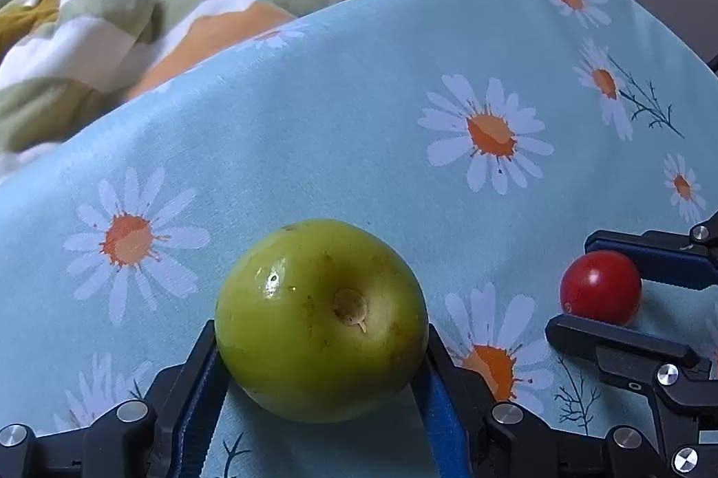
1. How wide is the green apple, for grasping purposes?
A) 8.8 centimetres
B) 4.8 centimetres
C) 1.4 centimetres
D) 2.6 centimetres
B)
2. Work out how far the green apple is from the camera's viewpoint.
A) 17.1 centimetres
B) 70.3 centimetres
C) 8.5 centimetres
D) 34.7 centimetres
C)
